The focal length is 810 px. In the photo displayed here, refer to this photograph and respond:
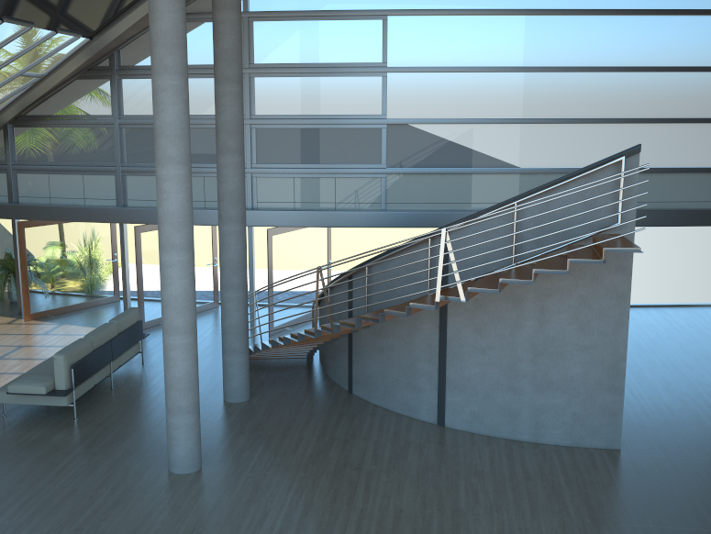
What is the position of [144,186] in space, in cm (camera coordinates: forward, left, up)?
(1522, 397, 151)

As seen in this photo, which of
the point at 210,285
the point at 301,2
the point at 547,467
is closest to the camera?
the point at 547,467

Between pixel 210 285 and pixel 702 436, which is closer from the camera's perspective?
pixel 702 436

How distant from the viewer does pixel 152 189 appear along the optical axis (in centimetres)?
1520

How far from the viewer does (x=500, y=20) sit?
1421cm

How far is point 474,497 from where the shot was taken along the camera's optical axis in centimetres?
861

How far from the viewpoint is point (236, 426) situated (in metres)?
10.5

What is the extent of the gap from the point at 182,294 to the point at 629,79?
377 inches

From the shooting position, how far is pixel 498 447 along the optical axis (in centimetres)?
993

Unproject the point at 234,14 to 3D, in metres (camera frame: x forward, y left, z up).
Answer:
(10.48, 1.57, 3.27)

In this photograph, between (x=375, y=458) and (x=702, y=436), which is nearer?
(x=375, y=458)

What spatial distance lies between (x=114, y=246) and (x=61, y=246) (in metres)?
1.28

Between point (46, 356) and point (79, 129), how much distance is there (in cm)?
447

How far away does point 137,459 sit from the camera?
951cm

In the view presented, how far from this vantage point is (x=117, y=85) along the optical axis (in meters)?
15.0

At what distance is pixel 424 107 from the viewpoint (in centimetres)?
1446

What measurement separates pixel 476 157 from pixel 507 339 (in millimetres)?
5496

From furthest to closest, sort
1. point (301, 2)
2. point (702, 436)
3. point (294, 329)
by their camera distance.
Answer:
point (294, 329) → point (301, 2) → point (702, 436)

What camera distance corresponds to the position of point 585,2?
1428 centimetres

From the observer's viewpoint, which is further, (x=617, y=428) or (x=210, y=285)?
(x=210, y=285)

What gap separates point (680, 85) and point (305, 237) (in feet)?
24.0

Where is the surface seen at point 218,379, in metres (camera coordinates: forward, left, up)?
(12.40, 2.09, -1.72)

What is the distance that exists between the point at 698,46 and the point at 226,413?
10395 millimetres
